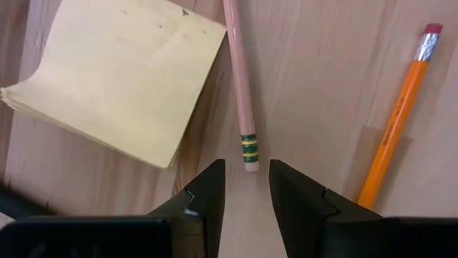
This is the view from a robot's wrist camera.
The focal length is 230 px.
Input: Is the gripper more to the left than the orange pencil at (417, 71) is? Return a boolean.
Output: true
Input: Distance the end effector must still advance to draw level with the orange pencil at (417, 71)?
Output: approximately 29mm
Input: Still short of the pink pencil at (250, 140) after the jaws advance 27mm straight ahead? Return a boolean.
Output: false
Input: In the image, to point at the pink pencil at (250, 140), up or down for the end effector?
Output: up
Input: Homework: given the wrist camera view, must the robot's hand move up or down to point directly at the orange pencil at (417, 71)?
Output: up
